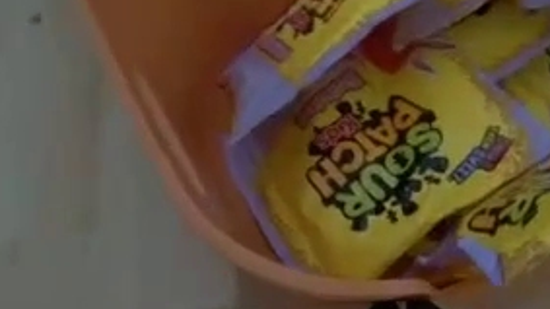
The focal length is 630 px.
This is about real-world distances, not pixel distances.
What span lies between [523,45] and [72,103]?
161 mm

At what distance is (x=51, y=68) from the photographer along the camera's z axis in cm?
25.8

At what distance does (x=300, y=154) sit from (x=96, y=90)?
4.20 inches

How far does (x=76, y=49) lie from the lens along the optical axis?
0.263 metres

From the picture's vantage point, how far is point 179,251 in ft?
0.658

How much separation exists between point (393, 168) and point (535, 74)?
0.173 feet

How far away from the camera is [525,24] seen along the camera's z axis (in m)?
0.181

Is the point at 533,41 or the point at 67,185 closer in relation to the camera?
the point at 533,41

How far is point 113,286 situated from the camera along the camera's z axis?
19.7 cm

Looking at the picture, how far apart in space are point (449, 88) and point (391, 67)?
1.8 cm

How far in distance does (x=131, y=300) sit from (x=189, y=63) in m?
0.076

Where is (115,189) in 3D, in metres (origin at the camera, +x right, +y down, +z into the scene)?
(-0.054, 0.012, 0.219)

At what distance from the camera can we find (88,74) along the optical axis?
0.254m

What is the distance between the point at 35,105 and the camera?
24.8cm

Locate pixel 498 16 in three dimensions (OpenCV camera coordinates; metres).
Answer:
(0.065, -0.040, 0.183)

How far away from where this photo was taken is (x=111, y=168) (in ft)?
0.737

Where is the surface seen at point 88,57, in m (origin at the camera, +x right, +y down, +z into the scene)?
(-0.072, -0.037, 0.259)

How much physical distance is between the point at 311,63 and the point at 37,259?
11.1 centimetres

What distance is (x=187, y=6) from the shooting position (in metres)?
0.203
